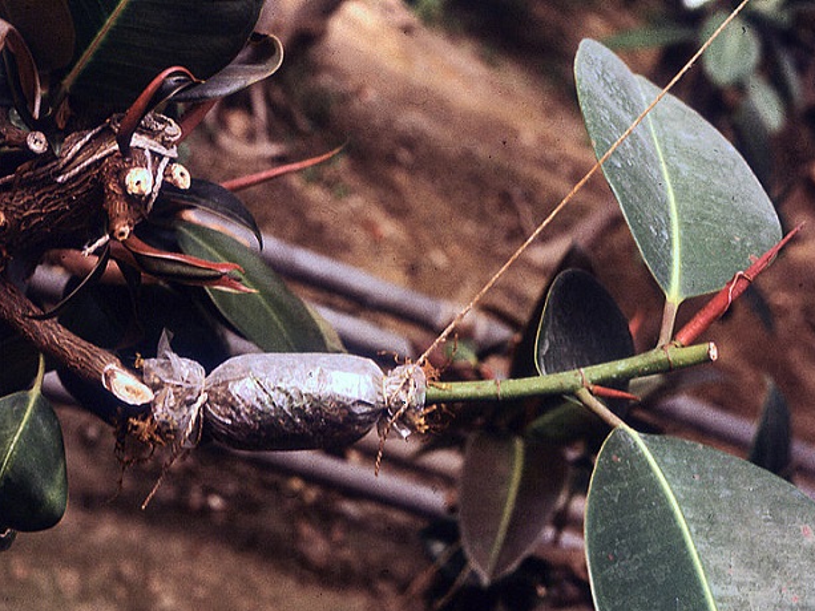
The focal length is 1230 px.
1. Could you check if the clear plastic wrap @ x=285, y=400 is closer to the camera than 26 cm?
no
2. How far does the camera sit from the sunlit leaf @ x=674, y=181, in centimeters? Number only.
78.2
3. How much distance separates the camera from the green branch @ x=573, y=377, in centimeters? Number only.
68.5
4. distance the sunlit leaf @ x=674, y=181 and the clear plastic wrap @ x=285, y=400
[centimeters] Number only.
30.1
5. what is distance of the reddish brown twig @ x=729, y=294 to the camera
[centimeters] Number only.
69.0
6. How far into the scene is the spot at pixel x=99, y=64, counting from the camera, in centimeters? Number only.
68.1
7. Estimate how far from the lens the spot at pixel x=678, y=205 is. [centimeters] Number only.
77.2
